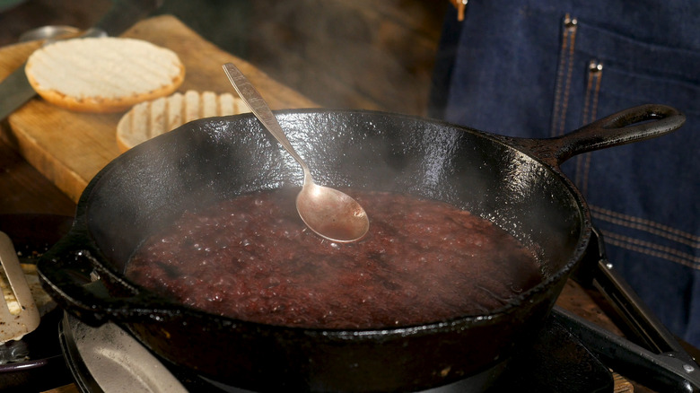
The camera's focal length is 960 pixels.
<question>How far is the metal spoon near (311, 196) to the spoon handle near (260, 109)?
[A] 6.1 centimetres
[B] 12.7 centimetres
[C] 26.4 centimetres</question>
<answer>[A] 6.1 centimetres</answer>
